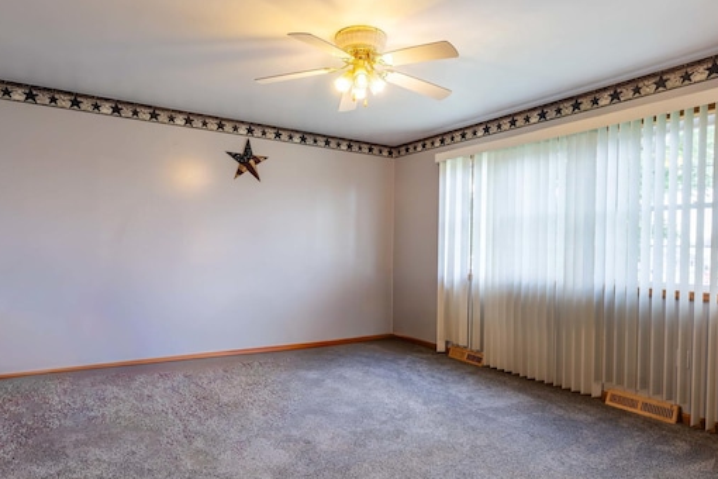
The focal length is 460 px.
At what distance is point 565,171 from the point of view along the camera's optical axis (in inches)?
150

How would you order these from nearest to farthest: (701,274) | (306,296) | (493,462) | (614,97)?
(493,462), (701,274), (614,97), (306,296)

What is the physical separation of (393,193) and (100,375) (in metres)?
3.82

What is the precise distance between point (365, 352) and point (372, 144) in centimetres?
265

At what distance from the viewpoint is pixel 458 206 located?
16.1 ft

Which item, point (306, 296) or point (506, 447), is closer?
point (506, 447)

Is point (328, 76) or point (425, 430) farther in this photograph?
point (328, 76)

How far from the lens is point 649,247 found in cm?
319

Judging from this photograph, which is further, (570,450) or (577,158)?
(577,158)

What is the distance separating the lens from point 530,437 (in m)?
2.78

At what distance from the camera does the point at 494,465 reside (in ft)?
7.93

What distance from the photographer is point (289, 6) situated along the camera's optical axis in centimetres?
261

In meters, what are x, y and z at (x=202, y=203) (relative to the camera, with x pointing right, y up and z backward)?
(-1.64, 0.37, -5.00)

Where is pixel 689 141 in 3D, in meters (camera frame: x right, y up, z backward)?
(2.25, 0.67, -2.96)

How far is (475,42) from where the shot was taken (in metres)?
2.97

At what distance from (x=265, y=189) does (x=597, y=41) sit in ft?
12.0

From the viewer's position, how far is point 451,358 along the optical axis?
4869mm

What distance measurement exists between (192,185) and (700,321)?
466 centimetres

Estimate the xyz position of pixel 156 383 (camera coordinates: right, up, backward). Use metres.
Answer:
(-1.70, -1.23, -4.01)

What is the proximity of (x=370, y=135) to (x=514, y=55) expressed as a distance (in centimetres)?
262

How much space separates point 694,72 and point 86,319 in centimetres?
545

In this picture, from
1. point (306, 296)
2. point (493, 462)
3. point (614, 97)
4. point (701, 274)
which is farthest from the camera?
point (306, 296)

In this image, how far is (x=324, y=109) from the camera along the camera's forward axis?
457 cm
